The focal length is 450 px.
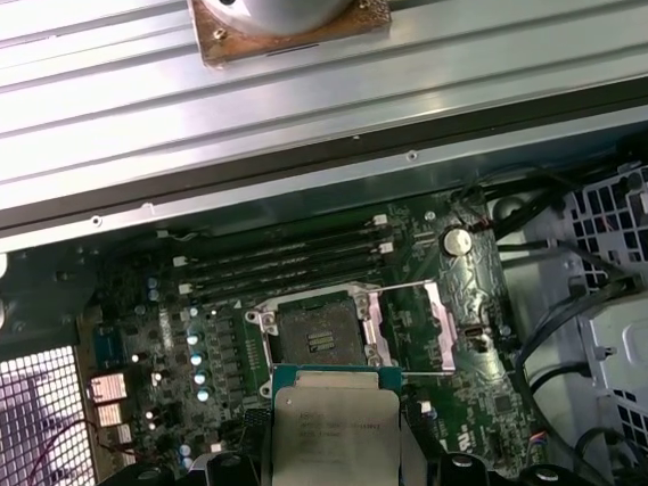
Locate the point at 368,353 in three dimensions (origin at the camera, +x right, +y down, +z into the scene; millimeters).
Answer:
(32, 80, 329)

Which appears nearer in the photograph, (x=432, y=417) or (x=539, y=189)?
(x=432, y=417)

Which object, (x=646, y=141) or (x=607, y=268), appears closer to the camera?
(x=646, y=141)

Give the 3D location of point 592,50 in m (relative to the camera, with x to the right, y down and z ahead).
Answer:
(0.215, -0.154, 0.367)

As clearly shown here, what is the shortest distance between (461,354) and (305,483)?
21.3 centimetres

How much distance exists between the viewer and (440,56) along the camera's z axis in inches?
14.61

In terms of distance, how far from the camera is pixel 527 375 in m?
0.35

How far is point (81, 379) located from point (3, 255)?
13.8 cm

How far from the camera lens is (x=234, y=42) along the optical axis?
0.36 meters

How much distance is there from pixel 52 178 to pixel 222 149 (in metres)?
0.14

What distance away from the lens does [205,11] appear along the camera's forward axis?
0.36 meters

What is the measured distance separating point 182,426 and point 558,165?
33.8cm

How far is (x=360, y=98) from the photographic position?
367 mm

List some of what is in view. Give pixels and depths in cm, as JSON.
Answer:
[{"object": "cpu cover", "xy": [413, 330], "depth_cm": 33.4}]

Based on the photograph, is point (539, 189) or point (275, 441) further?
point (539, 189)

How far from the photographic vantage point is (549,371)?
341 millimetres

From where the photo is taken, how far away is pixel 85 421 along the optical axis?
0.950 ft

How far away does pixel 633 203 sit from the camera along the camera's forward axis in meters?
0.28
